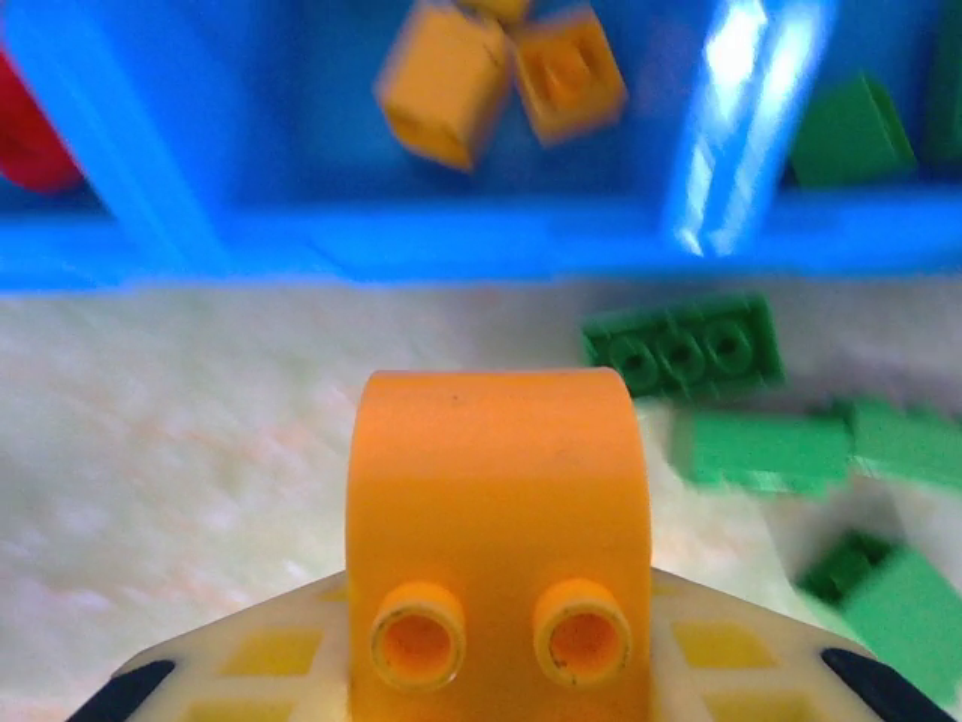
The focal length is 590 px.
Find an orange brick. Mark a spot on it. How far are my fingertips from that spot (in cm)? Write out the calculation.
Where the fingertips would meet: pixel (496, 591), depth ≈ 9.3 cm
Orange brick: pixel (573, 89), depth ≈ 20.8 cm
Ahead = object depth - fingertip depth = 20.8 - 9.3 = 11.5 cm
Right of the fingertips ≈ 3.0 cm
Down from the fingertips ≈ -13.4 cm
Total distance = sqrt(ahead^2 + right^2 + down^2) = sqrt(11.5^2 + 3.0^2 + (-13.4)^2) = 17.9 cm
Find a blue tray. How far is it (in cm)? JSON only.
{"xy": [221, 124], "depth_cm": 17.5}
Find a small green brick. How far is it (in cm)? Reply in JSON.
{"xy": [762, 455], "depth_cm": 18.2}
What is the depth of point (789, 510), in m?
0.209
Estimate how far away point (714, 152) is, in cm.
14.2
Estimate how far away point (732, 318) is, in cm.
19.9
